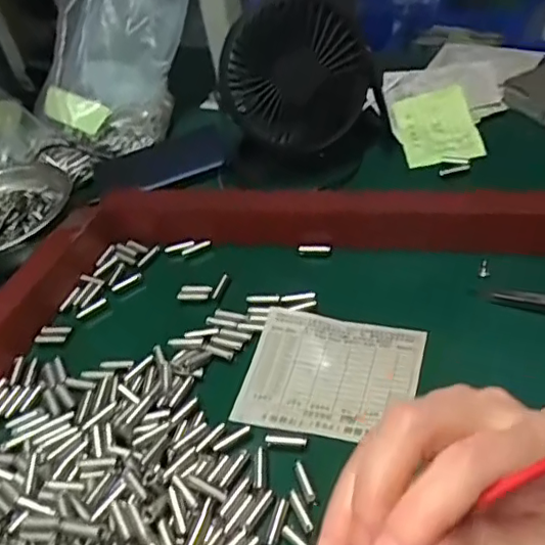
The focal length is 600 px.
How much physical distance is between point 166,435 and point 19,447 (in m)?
0.100

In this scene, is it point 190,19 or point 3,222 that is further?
point 190,19

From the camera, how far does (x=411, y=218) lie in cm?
42.9

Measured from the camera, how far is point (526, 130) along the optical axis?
544 millimetres

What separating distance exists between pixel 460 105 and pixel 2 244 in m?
0.419

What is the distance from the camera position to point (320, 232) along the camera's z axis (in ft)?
1.536

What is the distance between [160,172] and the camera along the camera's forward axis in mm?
622

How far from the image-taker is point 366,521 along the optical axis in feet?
0.607

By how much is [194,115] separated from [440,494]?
1.889 feet

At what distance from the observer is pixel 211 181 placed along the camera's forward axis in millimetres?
570

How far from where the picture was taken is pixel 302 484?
1.064 ft

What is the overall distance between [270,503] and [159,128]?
428mm

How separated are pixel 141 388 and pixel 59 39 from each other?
38.0 cm

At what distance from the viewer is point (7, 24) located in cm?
73.0

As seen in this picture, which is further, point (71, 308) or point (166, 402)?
point (71, 308)

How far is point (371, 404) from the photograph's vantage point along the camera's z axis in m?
0.356

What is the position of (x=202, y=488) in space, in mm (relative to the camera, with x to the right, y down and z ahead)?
(-39, 120, 328)

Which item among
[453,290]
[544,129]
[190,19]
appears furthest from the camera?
[190,19]

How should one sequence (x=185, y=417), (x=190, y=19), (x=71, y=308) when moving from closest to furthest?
(x=185, y=417) → (x=71, y=308) → (x=190, y=19)

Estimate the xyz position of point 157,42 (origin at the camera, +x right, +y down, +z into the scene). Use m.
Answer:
(-0.115, -0.231, 0.610)

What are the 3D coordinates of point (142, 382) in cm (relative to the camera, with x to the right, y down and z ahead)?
(-8.7, 7.4, 39.9)

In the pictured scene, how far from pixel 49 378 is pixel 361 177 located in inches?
12.31

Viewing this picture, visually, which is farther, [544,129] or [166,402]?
[544,129]
